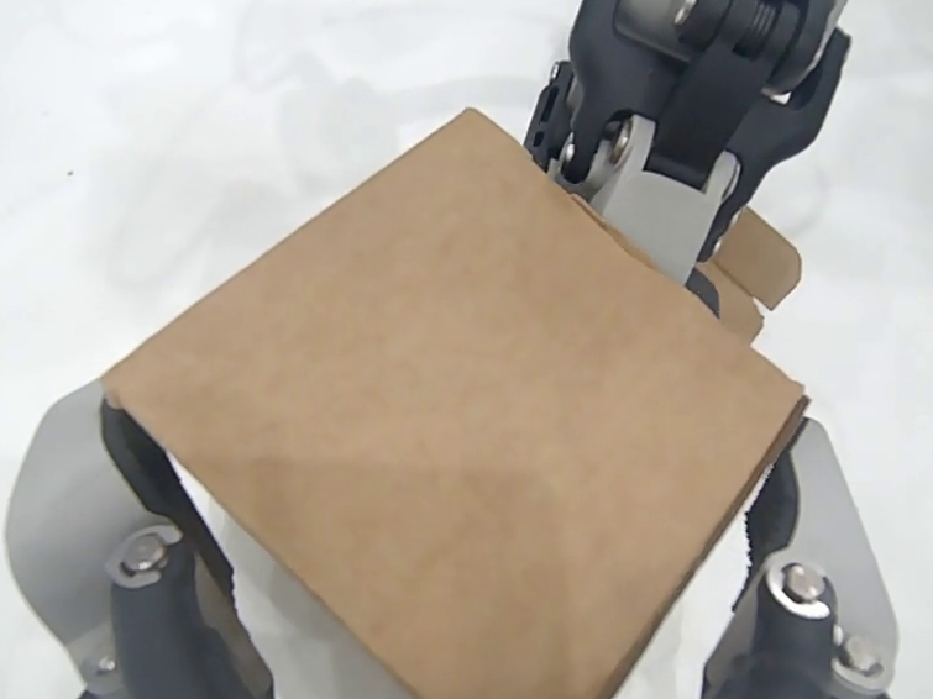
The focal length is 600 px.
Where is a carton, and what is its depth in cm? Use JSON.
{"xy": [461, 494], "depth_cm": 8.4}
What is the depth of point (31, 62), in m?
0.195
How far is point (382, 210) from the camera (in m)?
0.101
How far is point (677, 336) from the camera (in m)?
0.099
